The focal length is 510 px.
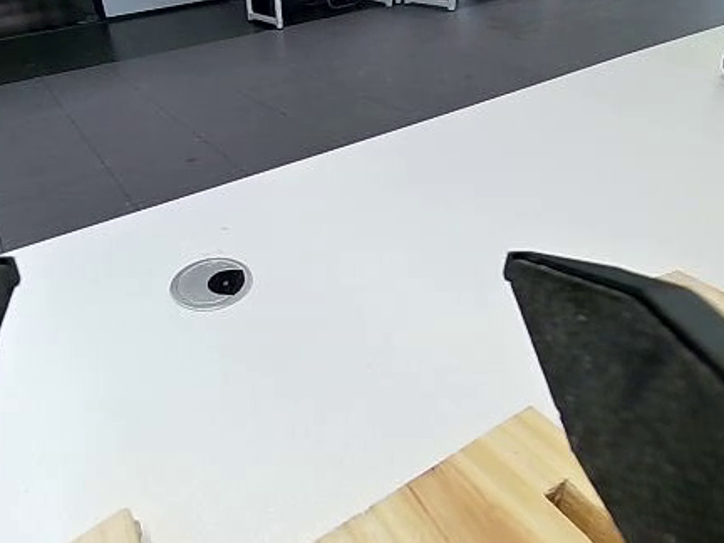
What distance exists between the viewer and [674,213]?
0.442 meters

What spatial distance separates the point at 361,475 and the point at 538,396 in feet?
0.352

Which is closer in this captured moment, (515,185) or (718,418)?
(718,418)

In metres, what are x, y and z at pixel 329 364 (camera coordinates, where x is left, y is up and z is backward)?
(0.020, -0.054, -0.298)

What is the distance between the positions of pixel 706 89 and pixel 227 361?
0.700 meters

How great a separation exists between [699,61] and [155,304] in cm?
84.5

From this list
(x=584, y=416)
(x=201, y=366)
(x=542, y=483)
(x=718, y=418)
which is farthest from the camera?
(x=201, y=366)

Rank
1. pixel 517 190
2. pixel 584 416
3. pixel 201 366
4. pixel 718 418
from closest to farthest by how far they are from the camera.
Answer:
pixel 718 418, pixel 584 416, pixel 201 366, pixel 517 190

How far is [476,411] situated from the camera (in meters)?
0.277

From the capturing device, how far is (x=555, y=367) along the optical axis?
86mm

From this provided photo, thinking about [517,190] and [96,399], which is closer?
[96,399]

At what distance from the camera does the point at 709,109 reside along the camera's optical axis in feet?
2.060

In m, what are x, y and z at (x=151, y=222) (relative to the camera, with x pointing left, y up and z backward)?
(0.186, 0.044, -0.427)

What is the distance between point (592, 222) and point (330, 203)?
211 millimetres

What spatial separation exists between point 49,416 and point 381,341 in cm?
19.2

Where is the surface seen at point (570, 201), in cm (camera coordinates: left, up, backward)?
(-17.5, 6.0, -45.8)

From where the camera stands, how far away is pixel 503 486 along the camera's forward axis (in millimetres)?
215

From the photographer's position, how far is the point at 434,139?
1.876 ft

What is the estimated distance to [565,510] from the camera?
21.9 cm

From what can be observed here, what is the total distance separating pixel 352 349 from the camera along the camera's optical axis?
1.015ft

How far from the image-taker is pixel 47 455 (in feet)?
0.790

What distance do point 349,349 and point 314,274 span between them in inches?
3.08
